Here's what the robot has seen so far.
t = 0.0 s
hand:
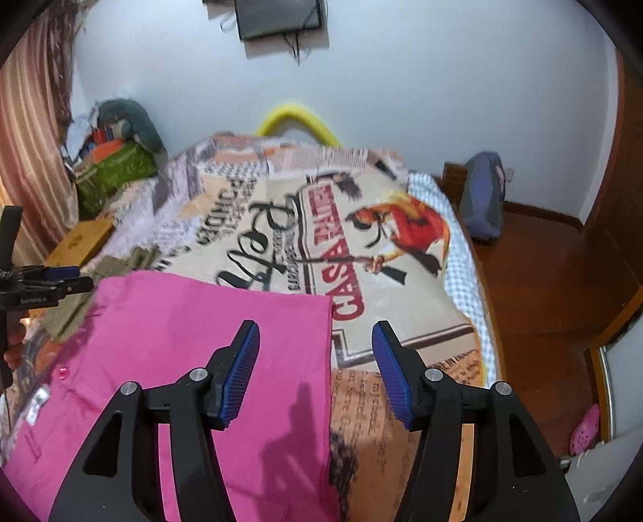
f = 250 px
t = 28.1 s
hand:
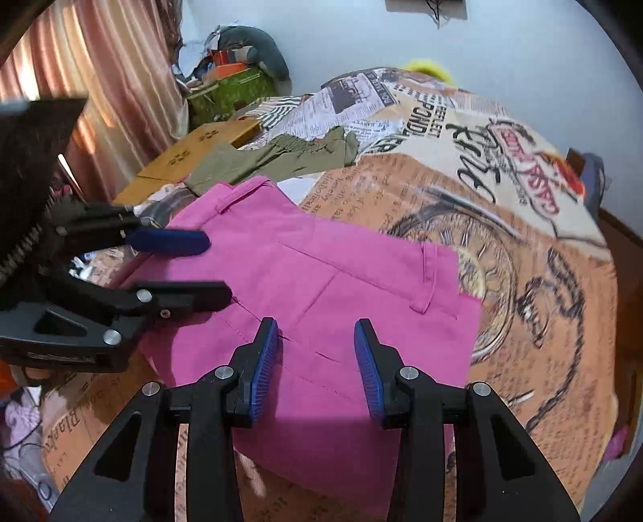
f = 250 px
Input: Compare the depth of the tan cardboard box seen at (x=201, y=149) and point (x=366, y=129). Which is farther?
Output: tan cardboard box seen at (x=201, y=149)
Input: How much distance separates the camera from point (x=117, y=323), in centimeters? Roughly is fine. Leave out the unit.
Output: 8
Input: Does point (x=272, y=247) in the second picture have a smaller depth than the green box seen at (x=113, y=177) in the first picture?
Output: Yep.
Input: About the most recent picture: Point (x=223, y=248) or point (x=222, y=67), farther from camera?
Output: point (x=222, y=67)
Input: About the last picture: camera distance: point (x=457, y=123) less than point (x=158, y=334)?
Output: Nope.
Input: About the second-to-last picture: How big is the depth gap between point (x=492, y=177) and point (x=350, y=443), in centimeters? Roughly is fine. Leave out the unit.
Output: 77
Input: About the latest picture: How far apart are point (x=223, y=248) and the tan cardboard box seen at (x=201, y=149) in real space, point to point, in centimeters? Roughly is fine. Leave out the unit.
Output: 65
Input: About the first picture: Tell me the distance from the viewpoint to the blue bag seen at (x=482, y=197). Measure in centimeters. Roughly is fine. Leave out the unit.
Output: 94
